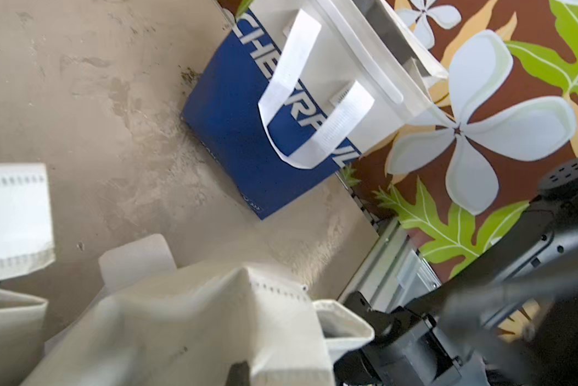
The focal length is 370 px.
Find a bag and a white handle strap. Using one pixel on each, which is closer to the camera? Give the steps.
Bag: pixel (291, 109), depth ~ 40.3 cm
White handle strap: pixel (357, 102), depth ~ 35.2 cm
Compare the depths: 35.2 < 40.3
Closer: white handle strap
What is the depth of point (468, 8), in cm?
51.2
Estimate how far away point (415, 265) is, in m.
0.68
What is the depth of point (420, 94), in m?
0.34
